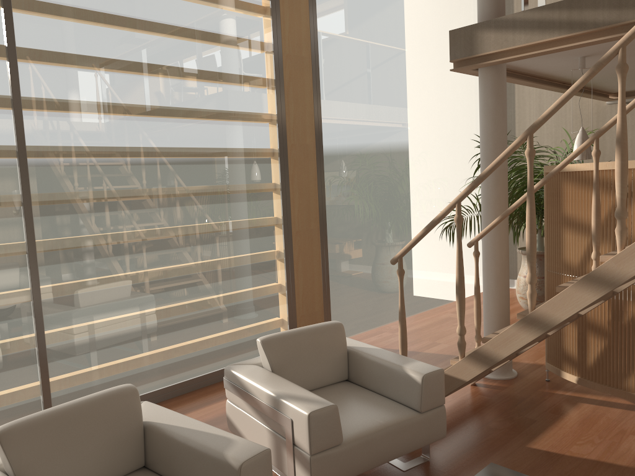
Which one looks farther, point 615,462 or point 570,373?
point 570,373

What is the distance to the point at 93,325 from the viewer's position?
12.5ft

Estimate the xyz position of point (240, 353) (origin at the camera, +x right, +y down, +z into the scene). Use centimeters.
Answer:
(-66, 99, 470)

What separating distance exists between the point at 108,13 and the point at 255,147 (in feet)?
4.97

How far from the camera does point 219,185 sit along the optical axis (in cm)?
449

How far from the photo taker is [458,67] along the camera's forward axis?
4.15m

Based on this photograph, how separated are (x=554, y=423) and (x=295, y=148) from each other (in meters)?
3.05

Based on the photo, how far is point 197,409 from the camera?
400 cm

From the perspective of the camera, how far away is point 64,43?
11.8ft

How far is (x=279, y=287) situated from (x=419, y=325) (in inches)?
72.3

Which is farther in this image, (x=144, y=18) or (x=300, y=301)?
(x=300, y=301)

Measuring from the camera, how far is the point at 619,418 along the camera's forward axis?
11.6ft

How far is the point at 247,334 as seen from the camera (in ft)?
15.6

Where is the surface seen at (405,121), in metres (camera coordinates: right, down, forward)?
(1.00, -1.32, 6.23)

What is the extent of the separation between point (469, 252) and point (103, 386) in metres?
5.00

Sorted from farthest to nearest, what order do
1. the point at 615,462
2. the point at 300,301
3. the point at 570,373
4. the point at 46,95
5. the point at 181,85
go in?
the point at 300,301 > the point at 181,85 > the point at 570,373 > the point at 46,95 > the point at 615,462

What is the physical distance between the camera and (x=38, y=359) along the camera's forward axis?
3574 millimetres

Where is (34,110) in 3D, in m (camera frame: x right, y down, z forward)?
(-1.79, -0.81, 3.49)

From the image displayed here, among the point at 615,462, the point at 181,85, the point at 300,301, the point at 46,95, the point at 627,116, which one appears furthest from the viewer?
the point at 627,116

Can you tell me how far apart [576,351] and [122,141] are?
3538 millimetres

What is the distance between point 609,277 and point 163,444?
2.13m

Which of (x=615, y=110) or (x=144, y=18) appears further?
(x=615, y=110)

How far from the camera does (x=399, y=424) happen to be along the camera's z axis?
2781mm
